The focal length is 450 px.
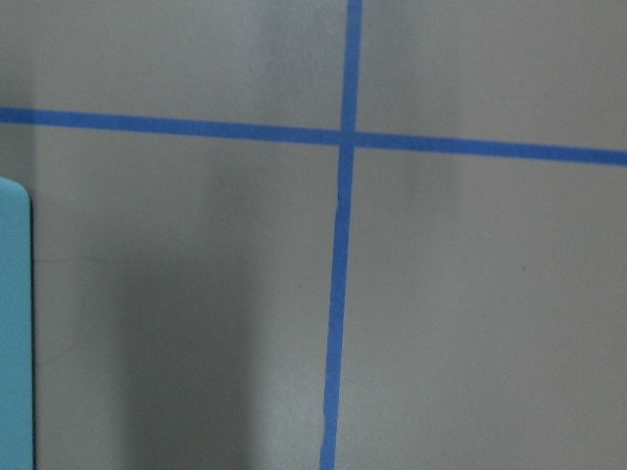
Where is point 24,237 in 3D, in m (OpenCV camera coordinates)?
(-0.178, 0.003, 0.276)

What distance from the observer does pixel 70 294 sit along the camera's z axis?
0.31 meters

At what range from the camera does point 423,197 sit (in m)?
0.32

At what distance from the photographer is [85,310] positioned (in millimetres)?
315

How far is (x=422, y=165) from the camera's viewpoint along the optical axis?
322mm

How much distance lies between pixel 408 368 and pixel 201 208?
0.18 meters

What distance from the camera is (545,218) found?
0.32 metres

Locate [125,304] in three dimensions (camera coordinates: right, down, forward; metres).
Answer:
(-0.131, 0.049, 0.316)

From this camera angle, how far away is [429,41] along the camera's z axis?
0.32 metres

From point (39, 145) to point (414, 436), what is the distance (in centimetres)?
33.4

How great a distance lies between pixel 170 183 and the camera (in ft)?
1.04

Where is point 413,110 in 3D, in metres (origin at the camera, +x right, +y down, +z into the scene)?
(0.072, -0.088, 0.323)

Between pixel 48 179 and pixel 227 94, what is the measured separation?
13.9 cm

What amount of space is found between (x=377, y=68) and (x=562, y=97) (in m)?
0.14

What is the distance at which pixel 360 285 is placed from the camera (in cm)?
32.0

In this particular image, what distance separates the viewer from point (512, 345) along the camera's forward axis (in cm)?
32.1

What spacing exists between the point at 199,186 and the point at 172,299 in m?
0.08

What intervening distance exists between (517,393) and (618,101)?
0.22m
